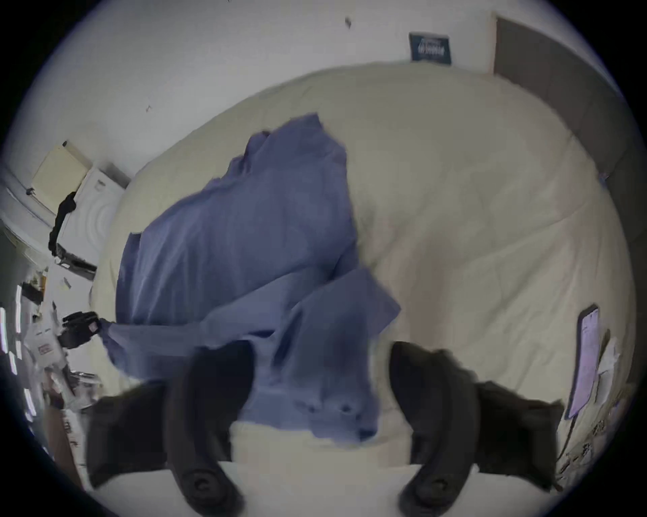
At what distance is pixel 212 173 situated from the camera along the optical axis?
0.351 m

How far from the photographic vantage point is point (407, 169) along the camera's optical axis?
217 millimetres

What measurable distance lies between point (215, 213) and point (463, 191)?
0.353 meters

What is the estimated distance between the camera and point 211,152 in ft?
1.317

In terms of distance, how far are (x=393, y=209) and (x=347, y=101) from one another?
12.13 inches

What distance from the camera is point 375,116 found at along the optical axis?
273 mm

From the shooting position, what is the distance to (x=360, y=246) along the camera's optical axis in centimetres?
20.2

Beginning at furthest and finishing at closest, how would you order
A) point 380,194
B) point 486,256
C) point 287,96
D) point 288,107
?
point 287,96 → point 288,107 → point 380,194 → point 486,256

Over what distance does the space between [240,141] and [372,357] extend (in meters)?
0.492

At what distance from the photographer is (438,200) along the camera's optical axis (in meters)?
0.193

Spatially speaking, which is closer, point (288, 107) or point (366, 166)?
point (366, 166)

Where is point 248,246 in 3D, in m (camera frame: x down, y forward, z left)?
(-0.016, 0.227, 0.093)

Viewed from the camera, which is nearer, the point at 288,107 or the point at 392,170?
the point at 392,170

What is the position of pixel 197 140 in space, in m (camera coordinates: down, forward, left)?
(-0.429, 0.508, 0.457)

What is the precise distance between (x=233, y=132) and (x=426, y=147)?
47.4 cm

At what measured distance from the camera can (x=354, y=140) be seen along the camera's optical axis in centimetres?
26.1

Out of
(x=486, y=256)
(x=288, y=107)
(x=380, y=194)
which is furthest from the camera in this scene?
(x=288, y=107)

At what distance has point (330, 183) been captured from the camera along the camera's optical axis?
221 mm

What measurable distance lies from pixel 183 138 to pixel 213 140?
438 millimetres

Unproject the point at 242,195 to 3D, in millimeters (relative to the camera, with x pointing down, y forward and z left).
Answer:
(-96, 261, 122)

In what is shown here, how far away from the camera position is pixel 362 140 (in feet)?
0.842

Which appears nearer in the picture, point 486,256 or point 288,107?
point 486,256

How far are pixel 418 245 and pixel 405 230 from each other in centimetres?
2.2
